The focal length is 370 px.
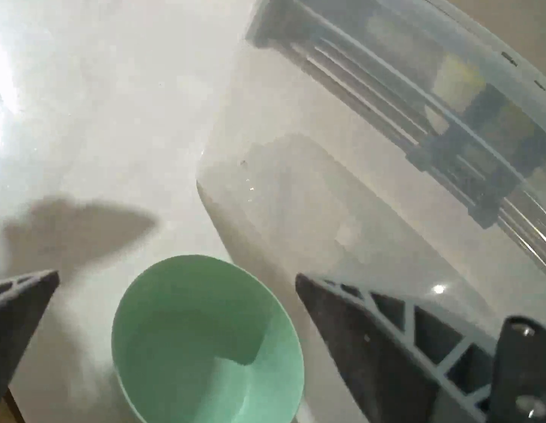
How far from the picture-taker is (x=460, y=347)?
0.253ft

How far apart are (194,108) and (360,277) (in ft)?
0.93

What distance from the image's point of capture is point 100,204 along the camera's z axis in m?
0.28

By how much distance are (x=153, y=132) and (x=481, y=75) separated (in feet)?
0.98

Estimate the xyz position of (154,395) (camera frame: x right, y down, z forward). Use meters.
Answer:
(-0.068, 0.114, 0.217)

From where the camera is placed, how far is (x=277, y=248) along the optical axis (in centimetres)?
32.3

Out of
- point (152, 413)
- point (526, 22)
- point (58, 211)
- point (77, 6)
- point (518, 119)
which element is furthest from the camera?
point (526, 22)

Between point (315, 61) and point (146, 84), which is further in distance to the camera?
point (146, 84)

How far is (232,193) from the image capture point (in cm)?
32.6

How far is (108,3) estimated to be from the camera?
0.52m

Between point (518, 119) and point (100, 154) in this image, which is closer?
point (518, 119)

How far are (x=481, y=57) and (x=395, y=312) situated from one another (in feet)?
0.47

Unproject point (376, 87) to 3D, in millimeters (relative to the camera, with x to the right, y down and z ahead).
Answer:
(62, -71, 221)

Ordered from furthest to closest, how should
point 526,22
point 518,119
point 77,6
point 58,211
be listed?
point 526,22 → point 77,6 → point 58,211 → point 518,119

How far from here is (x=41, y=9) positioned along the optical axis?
42.2 centimetres

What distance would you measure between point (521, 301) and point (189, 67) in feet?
1.52

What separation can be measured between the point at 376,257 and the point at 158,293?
150mm

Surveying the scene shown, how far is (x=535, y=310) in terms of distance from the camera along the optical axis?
222mm

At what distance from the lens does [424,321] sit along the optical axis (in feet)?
0.29

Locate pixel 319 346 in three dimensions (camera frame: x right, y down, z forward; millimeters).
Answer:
(40, 109, 314)

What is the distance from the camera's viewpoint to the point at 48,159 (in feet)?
0.93

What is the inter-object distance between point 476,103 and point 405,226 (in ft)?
0.29

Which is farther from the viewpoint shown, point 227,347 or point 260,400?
point 227,347
